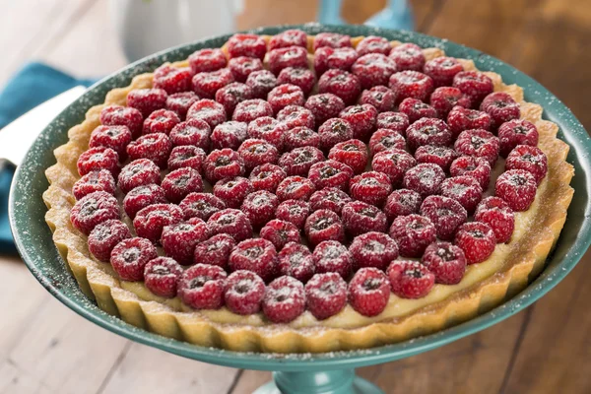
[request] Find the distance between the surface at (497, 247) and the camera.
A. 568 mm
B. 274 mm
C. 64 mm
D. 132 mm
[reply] A
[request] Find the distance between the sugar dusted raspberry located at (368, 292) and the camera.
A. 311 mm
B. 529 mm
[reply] B
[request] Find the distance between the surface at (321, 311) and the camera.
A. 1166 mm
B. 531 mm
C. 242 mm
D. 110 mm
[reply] B
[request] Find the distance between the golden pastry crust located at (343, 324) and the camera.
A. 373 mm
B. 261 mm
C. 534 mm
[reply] C
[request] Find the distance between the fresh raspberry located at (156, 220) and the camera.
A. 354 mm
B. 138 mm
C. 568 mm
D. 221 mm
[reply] C
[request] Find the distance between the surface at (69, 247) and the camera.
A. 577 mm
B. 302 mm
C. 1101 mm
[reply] A
